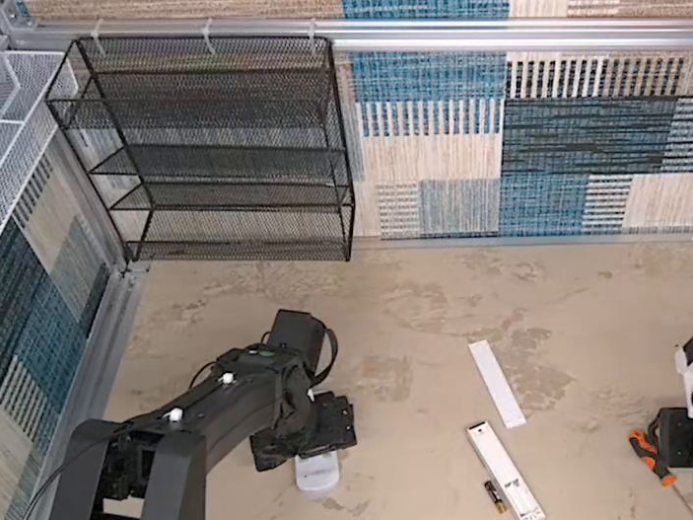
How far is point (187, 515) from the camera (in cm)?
51.1
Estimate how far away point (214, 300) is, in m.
1.169
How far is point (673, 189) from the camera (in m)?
1.232
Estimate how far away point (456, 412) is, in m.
1.044
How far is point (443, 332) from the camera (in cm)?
112.8
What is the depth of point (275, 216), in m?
1.220
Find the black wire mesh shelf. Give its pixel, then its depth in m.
(198, 148), 1.129 m
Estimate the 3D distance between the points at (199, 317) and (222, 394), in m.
0.559
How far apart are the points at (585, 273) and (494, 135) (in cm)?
26.5
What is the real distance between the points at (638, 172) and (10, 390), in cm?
96.0
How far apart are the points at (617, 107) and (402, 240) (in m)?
0.411
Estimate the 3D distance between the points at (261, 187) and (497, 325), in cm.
43.6
